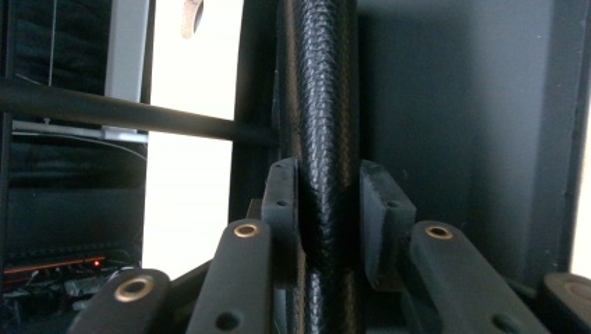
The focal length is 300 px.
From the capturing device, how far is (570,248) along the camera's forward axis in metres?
0.103

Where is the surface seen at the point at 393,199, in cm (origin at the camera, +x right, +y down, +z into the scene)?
(2.6, 0.9, 7.9)

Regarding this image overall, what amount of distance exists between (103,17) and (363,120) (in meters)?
1.702

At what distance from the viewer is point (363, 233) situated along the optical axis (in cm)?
9.2

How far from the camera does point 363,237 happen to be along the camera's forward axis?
9.2cm

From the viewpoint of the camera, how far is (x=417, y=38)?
0.140m

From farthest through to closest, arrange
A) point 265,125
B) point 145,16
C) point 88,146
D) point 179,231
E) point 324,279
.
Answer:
1. point 88,146
2. point 145,16
3. point 179,231
4. point 265,125
5. point 324,279

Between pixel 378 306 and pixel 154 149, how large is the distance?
0.312 m

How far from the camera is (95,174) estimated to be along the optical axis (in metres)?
1.477

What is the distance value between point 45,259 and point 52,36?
1.005 metres

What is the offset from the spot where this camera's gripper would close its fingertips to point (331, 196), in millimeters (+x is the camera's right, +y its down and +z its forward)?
(1, 2, -20)

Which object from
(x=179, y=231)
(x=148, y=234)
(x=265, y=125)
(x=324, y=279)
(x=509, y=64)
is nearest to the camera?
(x=324, y=279)

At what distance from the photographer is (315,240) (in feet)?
0.306

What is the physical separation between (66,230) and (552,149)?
1.778m

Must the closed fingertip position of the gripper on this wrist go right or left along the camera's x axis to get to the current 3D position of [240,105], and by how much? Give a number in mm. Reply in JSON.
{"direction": "left", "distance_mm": 43}

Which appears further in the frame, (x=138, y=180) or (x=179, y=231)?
(x=138, y=180)

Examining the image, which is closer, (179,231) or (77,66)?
(179,231)

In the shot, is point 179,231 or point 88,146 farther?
point 88,146

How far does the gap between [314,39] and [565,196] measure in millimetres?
101

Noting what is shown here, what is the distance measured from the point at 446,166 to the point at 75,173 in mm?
1705

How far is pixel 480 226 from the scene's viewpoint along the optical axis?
121 mm

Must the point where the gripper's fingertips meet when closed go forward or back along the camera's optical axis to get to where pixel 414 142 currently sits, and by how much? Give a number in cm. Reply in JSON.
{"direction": "forward", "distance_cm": 2.7}

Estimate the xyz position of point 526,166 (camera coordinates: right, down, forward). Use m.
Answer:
(0.085, 0.000, 0.111)

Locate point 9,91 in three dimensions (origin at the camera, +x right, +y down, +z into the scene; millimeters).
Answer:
(-99, -26, 104)

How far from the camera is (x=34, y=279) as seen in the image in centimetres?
138.0

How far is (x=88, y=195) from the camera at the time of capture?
4.681 feet

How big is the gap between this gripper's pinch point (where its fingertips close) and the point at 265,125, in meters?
0.085
